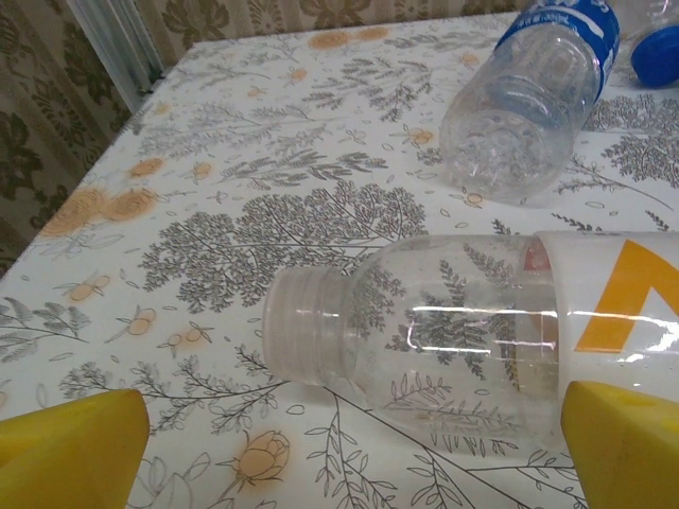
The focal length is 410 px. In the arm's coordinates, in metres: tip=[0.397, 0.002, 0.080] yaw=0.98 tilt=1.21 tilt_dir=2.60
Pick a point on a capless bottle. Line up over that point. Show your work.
Capless bottle: pixel (456, 329)
Spot straight below the gripper: (375, 483)
Gap right in the picture: about 0.029 m
Gap up in the picture: about 0.024 m
Picture right, in the arm's axes = (cos(yaw), sin(yaw)) = (cos(0.98), sin(0.98)) = (0.557, 0.830)
Picture up, in the arm's axes = (-sin(yaw), cos(yaw)) = (-0.830, 0.557)
Move = gap right * picture right + gap up * picture up = 0.029 * (0.557, 0.830) + 0.024 * (-0.830, 0.557) = (-0.004, 0.037) m
Goal = tip + move = (0.397, 0.002) + (-0.004, 0.037) = (0.393, 0.039) m
Distance to move = sqrt((-0.004)^2 + 0.037^2) = 0.037 m
Lined up to begin with (within 0.02 m)? 0.037 >= 0.02, so no
